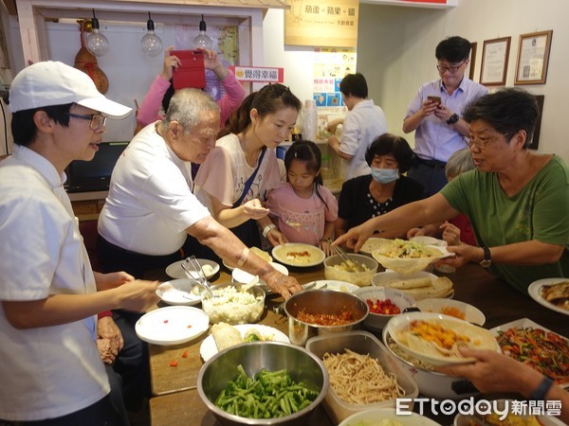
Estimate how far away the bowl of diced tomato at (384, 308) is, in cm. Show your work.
Endpoints: (352, 293), (416, 307)
Physical span ~ 25.4 cm
Span in pixels = sqrt((416 - 352)**2 + (307 - 293)**2) = 66 px
Focal length ~ 410 px
Depth = focal length * physical span / span in pixels = 410 * 25.4 / 66 = 157.8 cm
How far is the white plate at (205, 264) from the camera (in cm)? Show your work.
Endpoints: (165, 269), (220, 268)
Physical span ~ 27.8 cm
Span in pixels = sqrt((220 - 165)**2 + (269 - 268)**2) = 55 px
Depth = focal length * physical span / span in pixels = 410 * 27.8 / 55 = 207.2 cm
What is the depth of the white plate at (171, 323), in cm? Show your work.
Endpoints: (135, 330), (209, 321)
Physical span ~ 28.8 cm
Span in pixels = sqrt((209 - 135)**2 + (330 - 321)**2) = 75 px
Depth = focal length * physical span / span in pixels = 410 * 28.8 / 75 = 157.4 cm
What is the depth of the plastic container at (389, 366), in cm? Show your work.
Endpoints: (323, 405), (412, 377)
Physical span ~ 29.0 cm
Span in pixels = sqrt((412 - 323)**2 + (405 - 377)**2) = 93 px
Depth = focal length * physical span / span in pixels = 410 * 29.0 / 93 = 127.8 cm
